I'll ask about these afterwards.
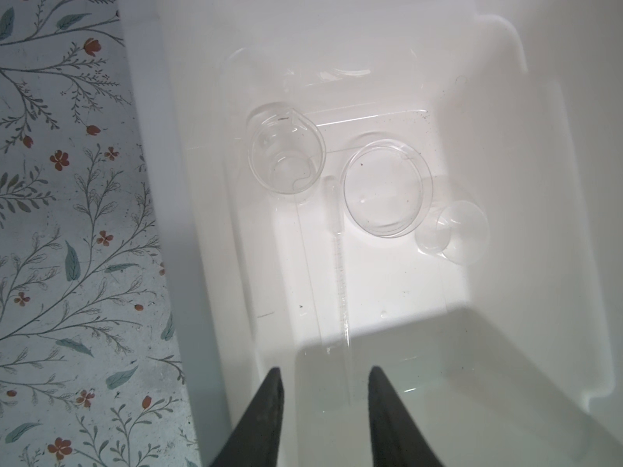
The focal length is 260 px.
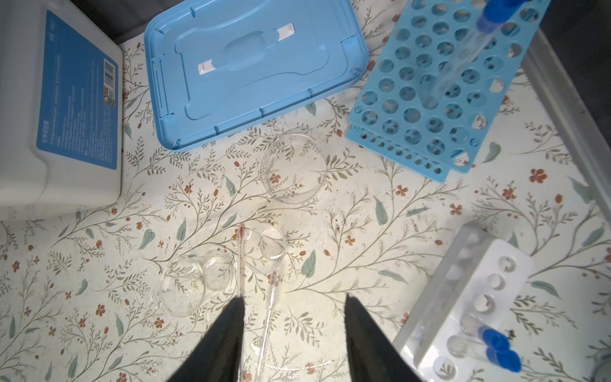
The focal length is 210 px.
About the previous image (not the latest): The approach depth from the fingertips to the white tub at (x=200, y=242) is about 2.1 centimeters.
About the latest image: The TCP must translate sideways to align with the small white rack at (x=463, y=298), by 15.9 centimeters right.
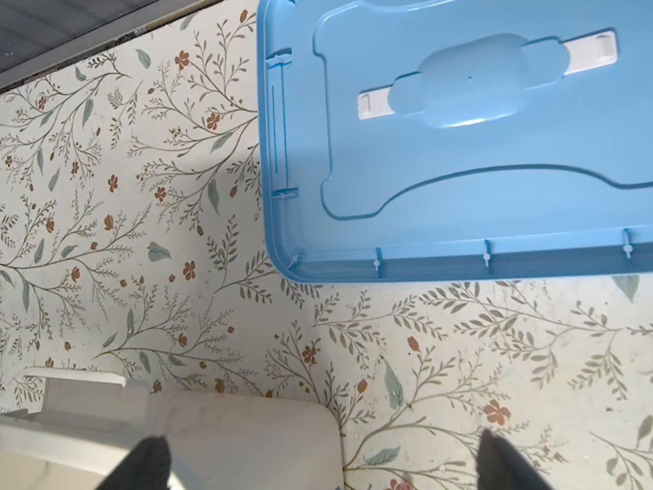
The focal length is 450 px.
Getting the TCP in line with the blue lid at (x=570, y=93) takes 15.4 centimeters right and 2.3 centimeters up.
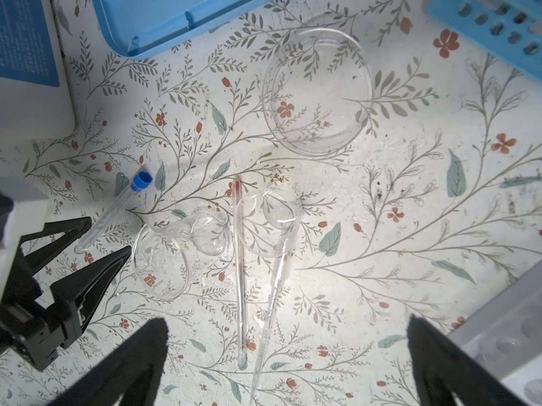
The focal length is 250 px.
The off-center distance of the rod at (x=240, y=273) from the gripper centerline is 4.7 centimeters left.
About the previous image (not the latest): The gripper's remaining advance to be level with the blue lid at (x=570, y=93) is 20.8 centimeters.
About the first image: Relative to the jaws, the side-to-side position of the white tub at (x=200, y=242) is 4.3 centimeters left.
